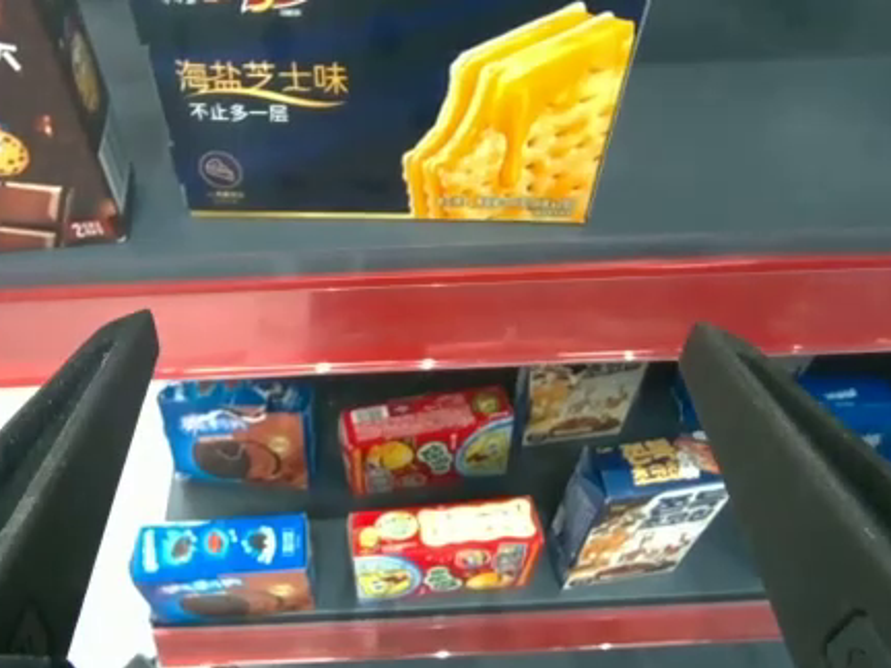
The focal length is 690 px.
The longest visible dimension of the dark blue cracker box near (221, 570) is 14 cm.
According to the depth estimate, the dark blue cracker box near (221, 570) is 53 cm from the camera.
